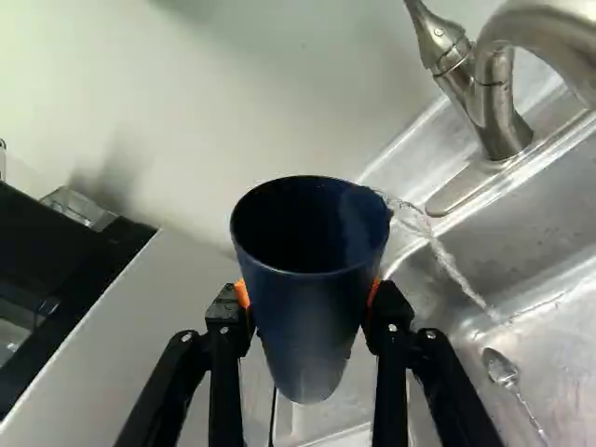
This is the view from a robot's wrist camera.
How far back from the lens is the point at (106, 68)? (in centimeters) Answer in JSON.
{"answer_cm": 34.2}

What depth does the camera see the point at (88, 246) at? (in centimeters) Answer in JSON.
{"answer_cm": 33.5}

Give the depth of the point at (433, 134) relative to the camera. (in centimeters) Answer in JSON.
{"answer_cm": 37.1}

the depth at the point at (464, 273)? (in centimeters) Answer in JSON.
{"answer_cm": 35.9}

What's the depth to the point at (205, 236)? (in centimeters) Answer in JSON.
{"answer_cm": 53.8}

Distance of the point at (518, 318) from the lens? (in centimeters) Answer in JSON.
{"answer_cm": 35.8}

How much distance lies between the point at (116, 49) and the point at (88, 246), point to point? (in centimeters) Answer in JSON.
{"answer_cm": 30.2}

